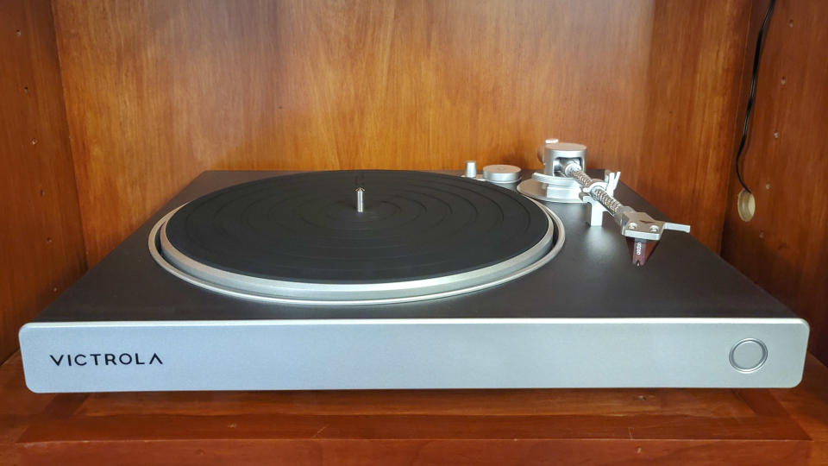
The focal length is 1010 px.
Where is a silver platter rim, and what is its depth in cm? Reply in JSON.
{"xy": [352, 292], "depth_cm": 63.5}
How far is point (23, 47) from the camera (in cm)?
92.3
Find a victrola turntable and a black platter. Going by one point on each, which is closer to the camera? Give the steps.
Victrola turntable: at (412, 291), depth: about 64.2 cm
Black platter: at (354, 242), depth: about 71.0 cm
Comparison: 64.2 < 71.0
Closer to the camera: victrola turntable
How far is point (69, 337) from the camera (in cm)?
61.7
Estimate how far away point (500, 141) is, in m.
1.055
